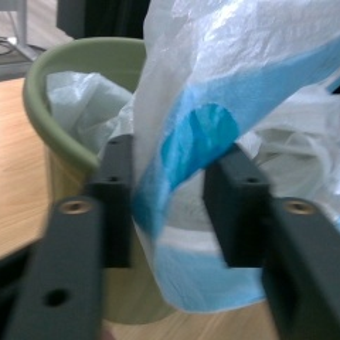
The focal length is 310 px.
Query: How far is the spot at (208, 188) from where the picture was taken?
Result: Roughly 10.0 cm.
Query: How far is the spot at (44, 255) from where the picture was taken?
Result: Roughly 5.6 cm.
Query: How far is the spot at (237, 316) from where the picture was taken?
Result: Roughly 32.8 cm.
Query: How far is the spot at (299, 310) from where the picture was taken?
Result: Roughly 6.2 cm.
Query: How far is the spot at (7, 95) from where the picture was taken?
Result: Roughly 50.8 cm.
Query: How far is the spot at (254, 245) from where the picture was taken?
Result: Roughly 8.6 cm.
